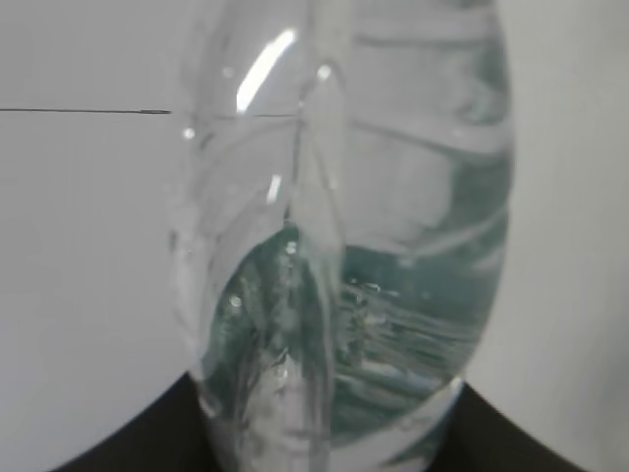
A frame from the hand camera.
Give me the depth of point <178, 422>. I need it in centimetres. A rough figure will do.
8 cm
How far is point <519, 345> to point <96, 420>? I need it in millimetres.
243 mm
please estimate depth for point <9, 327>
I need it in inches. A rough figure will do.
11 in
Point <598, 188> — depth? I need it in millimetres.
239 mm
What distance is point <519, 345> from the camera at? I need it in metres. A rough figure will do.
0.27 m
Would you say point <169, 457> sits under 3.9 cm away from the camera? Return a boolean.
False
